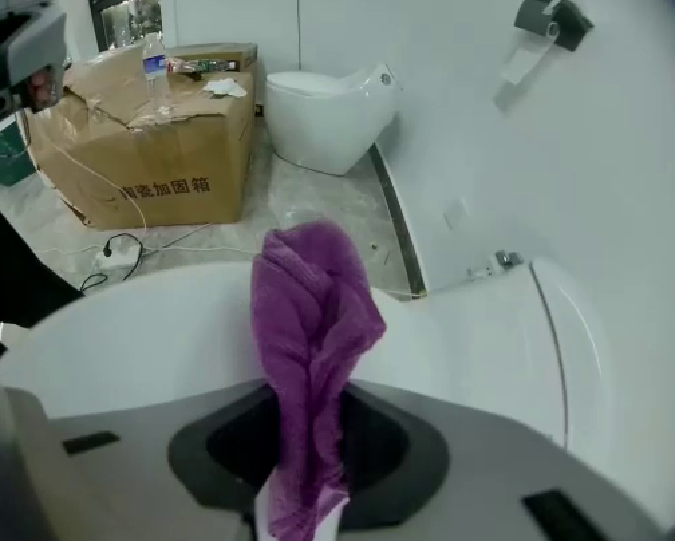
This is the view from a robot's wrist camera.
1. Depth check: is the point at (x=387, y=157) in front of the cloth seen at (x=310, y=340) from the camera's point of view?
no
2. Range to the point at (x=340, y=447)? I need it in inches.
3.2 inches
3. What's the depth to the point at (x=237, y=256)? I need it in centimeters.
73.5 centimeters
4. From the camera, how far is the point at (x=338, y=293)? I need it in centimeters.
10.7 centimeters
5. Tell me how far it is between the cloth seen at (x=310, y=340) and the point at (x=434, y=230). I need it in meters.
0.841 meters
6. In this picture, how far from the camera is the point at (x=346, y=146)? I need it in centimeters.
94.4 centimeters
